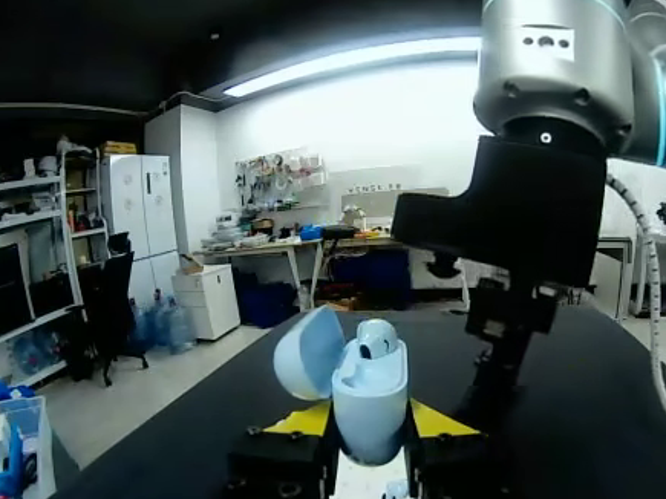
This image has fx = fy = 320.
distance from camera to the spot at (176, 216)? A rough figure will do.
3.4 m
Is the spot at (472, 184) nearer the camera than the spot at (317, 120) is?
Yes
I'd like to know the distance between the spot at (574, 369) and the spot at (305, 127). A rough figure will do.
3.5 m
For the log: distance between the spot at (317, 120) and the spot at (138, 84)? A rough figure will do.
2.2 m
When you look at this picture and think about how far things are from the camera, which would you say is nearer, the spot at (574, 369) or the spot at (305, 127)?
The spot at (574, 369)
